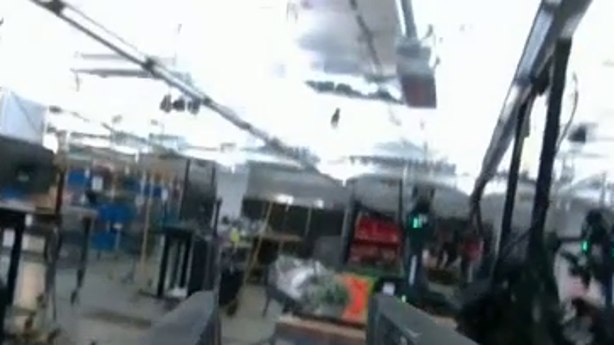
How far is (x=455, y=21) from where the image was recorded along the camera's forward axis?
4.54m

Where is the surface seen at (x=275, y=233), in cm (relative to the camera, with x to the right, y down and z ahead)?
(-30.7, 57.9, 514.0)

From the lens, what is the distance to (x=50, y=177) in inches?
167.41

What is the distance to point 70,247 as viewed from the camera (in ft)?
17.36

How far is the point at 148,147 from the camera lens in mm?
5544

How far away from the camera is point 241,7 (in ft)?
15.32

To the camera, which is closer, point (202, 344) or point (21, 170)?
point (202, 344)

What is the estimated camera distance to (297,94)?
219.04 inches

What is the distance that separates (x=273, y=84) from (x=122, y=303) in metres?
2.77

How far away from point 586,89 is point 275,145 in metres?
2.79

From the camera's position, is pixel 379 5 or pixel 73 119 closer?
pixel 379 5

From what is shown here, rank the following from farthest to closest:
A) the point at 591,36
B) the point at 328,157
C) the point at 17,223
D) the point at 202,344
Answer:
the point at 328,157
the point at 591,36
the point at 17,223
the point at 202,344

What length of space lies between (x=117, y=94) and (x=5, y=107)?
106.2cm

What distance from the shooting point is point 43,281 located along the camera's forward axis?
15.673 ft

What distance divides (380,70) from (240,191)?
175.5cm

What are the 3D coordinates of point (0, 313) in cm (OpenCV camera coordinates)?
(-190.1, 86.7, 315.7)

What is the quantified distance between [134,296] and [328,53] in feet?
10.91

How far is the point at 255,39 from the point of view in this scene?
5020 millimetres

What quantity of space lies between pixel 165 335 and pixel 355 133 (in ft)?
18.07

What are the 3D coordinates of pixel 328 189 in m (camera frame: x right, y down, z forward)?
(0.192, 0.177, 5.503)

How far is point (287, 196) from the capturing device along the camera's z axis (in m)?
5.50

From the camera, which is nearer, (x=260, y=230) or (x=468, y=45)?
(x=468, y=45)

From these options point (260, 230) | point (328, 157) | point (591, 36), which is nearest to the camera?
point (591, 36)
